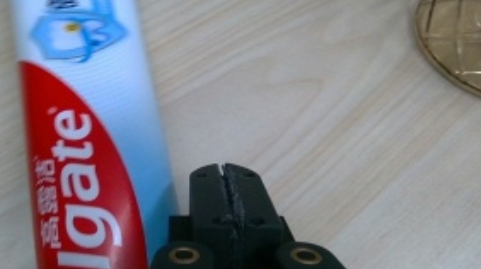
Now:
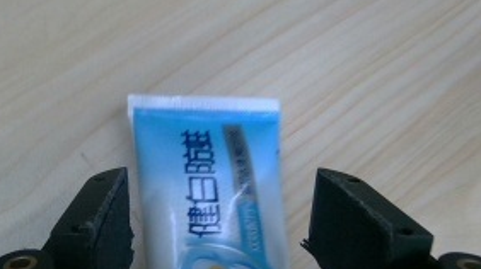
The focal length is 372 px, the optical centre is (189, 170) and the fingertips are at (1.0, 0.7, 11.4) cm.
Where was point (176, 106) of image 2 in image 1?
out of view
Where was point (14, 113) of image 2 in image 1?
out of view
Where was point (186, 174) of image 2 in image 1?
out of view
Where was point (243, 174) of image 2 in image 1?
out of view
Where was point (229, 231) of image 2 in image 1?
[83, 4]
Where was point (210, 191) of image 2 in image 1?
out of view
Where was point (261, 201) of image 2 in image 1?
out of view
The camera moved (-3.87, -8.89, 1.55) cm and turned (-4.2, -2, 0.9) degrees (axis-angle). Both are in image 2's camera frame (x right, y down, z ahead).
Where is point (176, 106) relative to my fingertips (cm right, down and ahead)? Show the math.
Same point in image 1: out of view, so can't triangulate
Depth by eye ≈ 14.4 cm
Right of the camera = (x − centre x) × depth ÷ focal length = (176 − 189) × 14.4 ÷ 372 = -0.5 cm
Down from the camera = (y − centre y) × depth ÷ focal length = (106 − 170) × 14.4 ÷ 372 = -2.5 cm
Offset = (right, down, depth) − fingertips = (-0.5, -2.5, 14.4) − (1.0, 0.7, 11.4) = (-1.5, -3.2, 3.0) cm
Is that point where the fingertips would close? no
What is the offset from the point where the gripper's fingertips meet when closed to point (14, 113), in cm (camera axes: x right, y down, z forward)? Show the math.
Same point in image 1: out of view, so can't triangulate
Depth by eye ≈ 14.8 cm
Right of the camera = (x − centre x) × depth ÷ focal length = (14 − 189) × 14.8 ÷ 372 = -7.0 cm
Down from the camera = (y − centre y) × depth ÷ focal length = (113 − 170) × 14.8 ÷ 372 = -2.3 cm
Offset = (right, down, depth) − fingertips = (-7.0, -2.3, 14.8) − (1.0, 0.7, 11.4) = (-8.0, -3.0, 3.4) cm
Is that point where the fingertips would close? no
